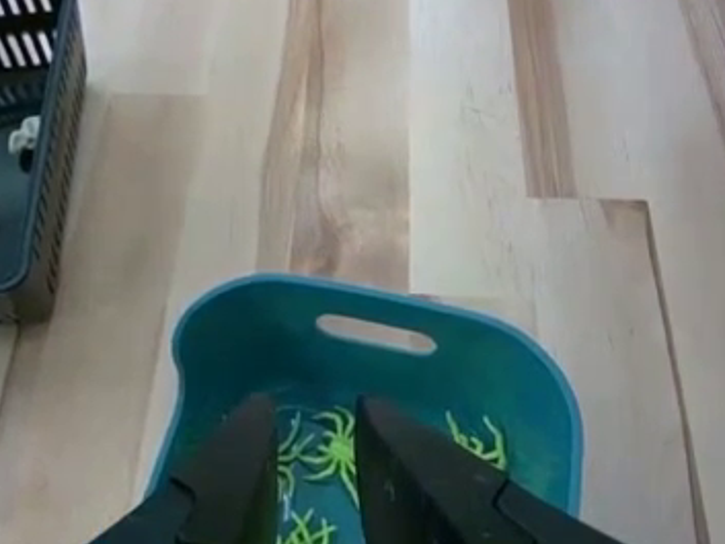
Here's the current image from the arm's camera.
Distance of the point at (298, 423) from camera < 30 centimeters? (yes/no)
Answer: yes
Find the real distance, not the image one, between the point at (257, 50) and the point at (578, 91). Use cm. A rough figure will do. Leave out the unit.
Answer: 14
Is the point at (578, 91) farther from the camera than the point at (459, 462), or is it the other way around?
Answer: point at (578, 91)
From where this photo was taken, how far away is the point at (5, 337)? Use cm. A rough figure will do. Leave out the unit.
Answer: 23
Does the point at (257, 50) lie farther from the camera than the point at (60, 42)? (yes/no)
Answer: yes
How far is the point at (298, 423) to the point at (459, 462)? Use cm. A rough figure will do. Leave out the unit.
Answer: 14
Quick one: depth of the point at (629, 224)? Use cm. A rough figure will do. Leave out the unit.
Answer: 26
